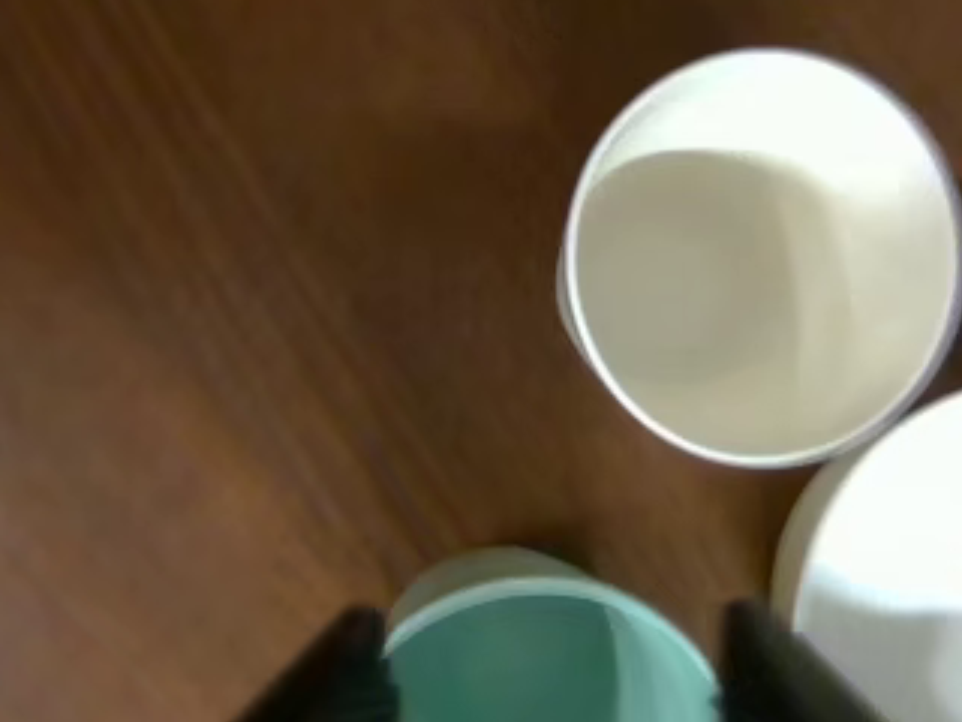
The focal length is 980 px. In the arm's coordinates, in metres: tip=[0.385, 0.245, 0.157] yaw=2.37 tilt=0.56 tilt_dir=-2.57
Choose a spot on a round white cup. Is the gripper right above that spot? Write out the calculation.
Round white cup: pixel (759, 275)
Where the gripper would land: (474, 489)
Offset right in the image ≈ 0.077 m
Offset up in the image ≈ 0.058 m
Image right, in the arm's axes = (cos(yaw), sin(yaw)) = (cos(2.37), sin(2.37)) = (-0.717, 0.697)
Image up, in the arm's axes = (-sin(yaw), cos(yaw)) = (-0.697, -0.717)
Move = offset right × image right + offset up × image up = 0.077 × (-0.717, 0.697) + 0.058 × (-0.697, -0.717) = (-0.096, 0.012) m
Goal = tip + move = (0.385, 0.245) + (-0.096, 0.012) = (0.289, 0.257) m
Distance to move = √((-0.096)² + 0.012²) = 0.097 m
Lined up (within 0.02 m)? 0.097 ≥ 0.02, so no
